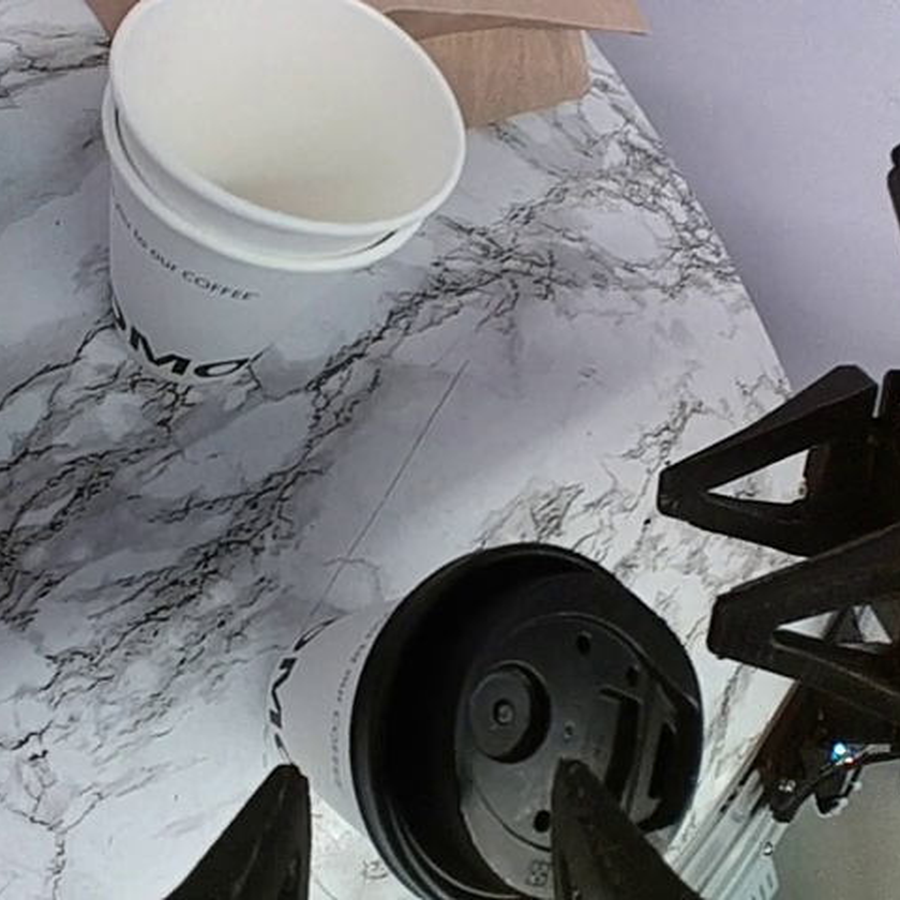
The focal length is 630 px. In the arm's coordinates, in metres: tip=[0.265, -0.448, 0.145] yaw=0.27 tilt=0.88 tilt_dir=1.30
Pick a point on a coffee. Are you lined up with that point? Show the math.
Coffee: pixel (497, 720)
Going straight down, the gripper lands at: (378, 774)
Gap right in the picture ~ 0.020 m
Gap up in the picture ~ 0.010 m
Picture right, in the arm's axes = (cos(yaw), sin(yaw)) = (cos(0.27), sin(0.27)) = (0.964, 0.267)
Picture up, in the arm's axes = (-sin(yaw), cos(yaw)) = (-0.267, 0.964)
Move = gap right * picture right + gap up * picture up = 0.020 * (0.964, 0.267) + 0.010 * (-0.267, 0.964) = (0.017, 0.015) m
Target = tip + move = (0.265, -0.448) + (0.017, 0.015) = (0.282, -0.433) m
Distance to move = sqrt(0.017**2 + 0.015**2) = 0.023 m
Lined up (within 0.02 m)? 0.023 >= 0.02, so no
